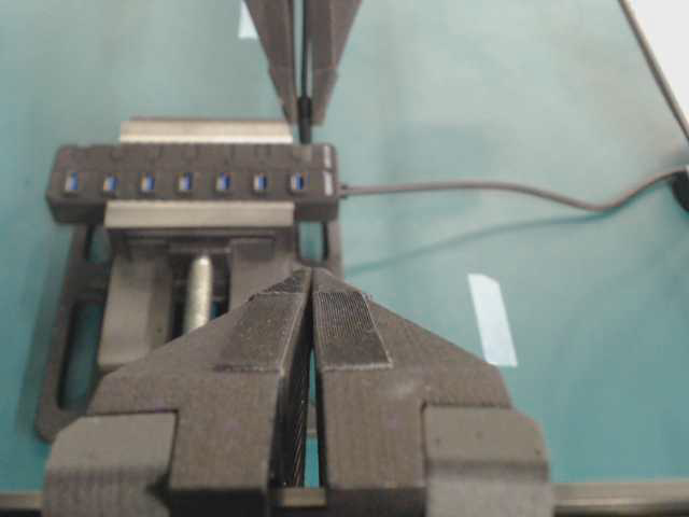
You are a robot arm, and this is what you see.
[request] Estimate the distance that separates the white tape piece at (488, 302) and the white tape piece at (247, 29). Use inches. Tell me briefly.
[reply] approx 11.8 in
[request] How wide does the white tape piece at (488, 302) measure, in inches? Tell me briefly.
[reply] About 0.8 in, judging by the image.
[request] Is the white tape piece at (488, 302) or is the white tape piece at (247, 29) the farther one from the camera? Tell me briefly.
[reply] The white tape piece at (247, 29), by depth.
